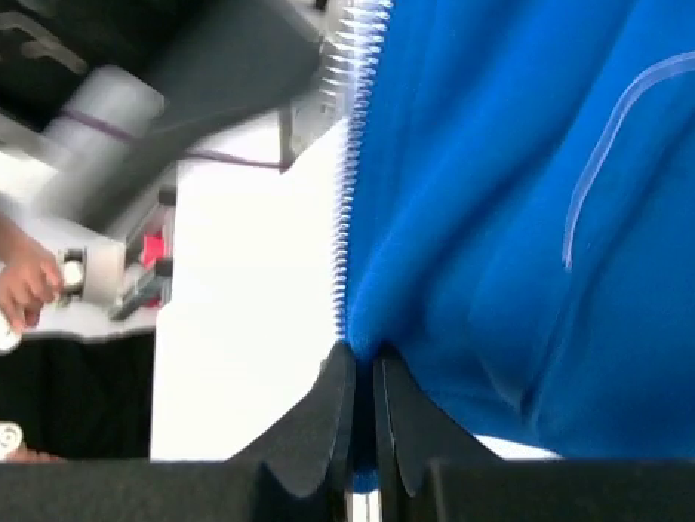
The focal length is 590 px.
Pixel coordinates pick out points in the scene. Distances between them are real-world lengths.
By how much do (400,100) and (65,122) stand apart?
0.113 meters

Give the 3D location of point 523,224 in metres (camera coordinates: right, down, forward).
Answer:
(0.044, -0.009, 0.144)

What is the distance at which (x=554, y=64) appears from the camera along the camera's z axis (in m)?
0.152

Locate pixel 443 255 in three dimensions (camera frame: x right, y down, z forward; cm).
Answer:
(2.3, -0.1, 14.1)

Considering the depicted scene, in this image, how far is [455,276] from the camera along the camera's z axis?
14.3cm

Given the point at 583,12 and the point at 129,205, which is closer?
the point at 583,12

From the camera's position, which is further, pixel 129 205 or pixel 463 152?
pixel 129 205

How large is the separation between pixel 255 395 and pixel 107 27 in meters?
0.394

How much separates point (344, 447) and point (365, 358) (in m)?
0.048

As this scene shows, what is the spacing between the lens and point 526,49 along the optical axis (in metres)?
0.153

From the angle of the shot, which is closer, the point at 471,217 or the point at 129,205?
the point at 471,217

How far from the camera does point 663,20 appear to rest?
0.148 meters

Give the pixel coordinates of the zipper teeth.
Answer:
[354, 134]

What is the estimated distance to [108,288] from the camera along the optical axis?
1103 mm

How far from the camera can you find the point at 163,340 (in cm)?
85.3

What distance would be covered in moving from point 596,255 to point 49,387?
3.233 ft

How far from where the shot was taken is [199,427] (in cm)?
66.1

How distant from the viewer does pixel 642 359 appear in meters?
0.137
